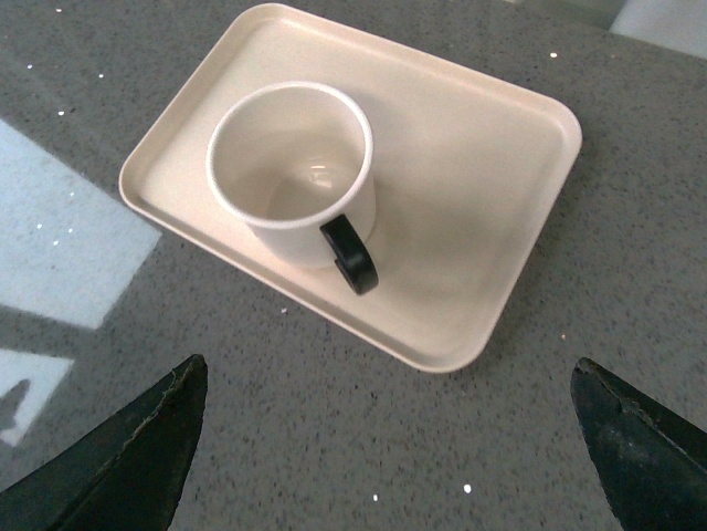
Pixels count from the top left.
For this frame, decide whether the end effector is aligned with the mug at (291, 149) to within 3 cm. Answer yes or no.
no
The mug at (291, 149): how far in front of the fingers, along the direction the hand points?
about 23.2 cm
